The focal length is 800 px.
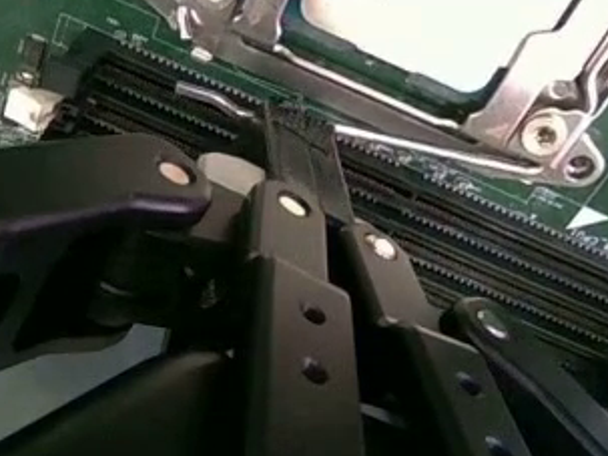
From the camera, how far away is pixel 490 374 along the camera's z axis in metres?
0.10

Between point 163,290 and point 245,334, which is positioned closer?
point 245,334

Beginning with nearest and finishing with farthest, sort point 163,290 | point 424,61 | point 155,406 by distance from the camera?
point 155,406, point 163,290, point 424,61

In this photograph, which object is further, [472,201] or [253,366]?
[472,201]

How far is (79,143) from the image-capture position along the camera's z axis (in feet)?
0.35

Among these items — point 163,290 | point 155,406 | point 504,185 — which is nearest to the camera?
point 155,406

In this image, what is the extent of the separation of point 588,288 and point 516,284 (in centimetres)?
1.6

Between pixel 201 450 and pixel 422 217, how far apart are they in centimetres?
10.5

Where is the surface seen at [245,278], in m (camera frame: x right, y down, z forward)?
(-0.008, 0.006, 0.102)

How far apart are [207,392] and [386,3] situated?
8.6 centimetres

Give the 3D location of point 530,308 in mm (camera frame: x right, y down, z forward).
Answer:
(50, 18, 185)

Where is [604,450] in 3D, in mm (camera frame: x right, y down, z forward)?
(38, 28, 106)

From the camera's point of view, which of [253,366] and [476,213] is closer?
[253,366]

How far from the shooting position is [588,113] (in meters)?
0.15

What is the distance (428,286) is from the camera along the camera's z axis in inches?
7.17

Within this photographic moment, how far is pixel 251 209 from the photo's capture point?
11.8 cm

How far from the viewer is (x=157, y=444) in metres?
0.08

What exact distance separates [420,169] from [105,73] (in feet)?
0.23

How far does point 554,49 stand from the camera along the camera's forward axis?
0.484 ft

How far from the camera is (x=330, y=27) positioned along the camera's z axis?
0.482 ft

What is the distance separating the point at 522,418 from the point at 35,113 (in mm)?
101

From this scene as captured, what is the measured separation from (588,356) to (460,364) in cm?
9.7

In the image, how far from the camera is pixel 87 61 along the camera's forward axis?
0.15 m
